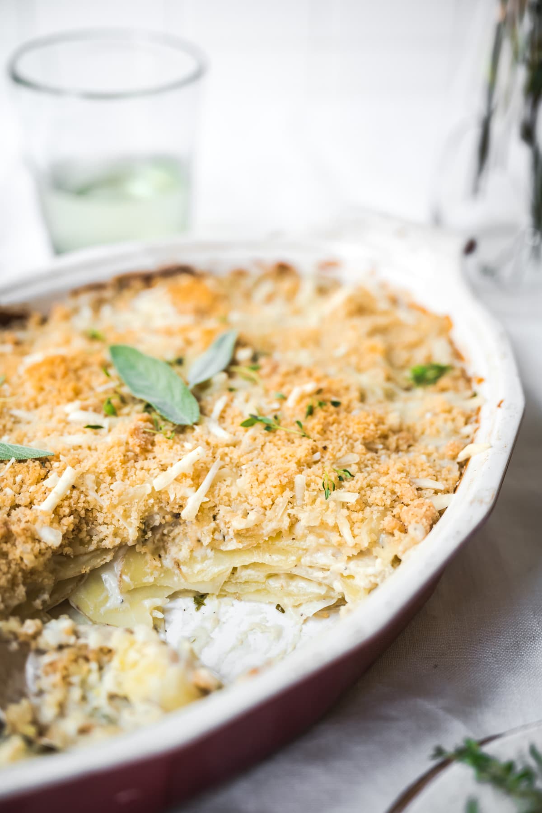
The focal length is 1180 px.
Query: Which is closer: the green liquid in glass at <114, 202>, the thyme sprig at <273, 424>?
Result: The thyme sprig.
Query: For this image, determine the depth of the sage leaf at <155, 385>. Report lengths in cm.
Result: 39.6 cm.
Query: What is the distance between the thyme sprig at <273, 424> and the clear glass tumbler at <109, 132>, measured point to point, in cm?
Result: 20.9 cm.
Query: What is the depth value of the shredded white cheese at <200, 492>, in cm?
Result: 36.5 cm.
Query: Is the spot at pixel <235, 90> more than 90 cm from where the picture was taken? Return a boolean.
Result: False
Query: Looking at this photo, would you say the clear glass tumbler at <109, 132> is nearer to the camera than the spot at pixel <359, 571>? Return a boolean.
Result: False
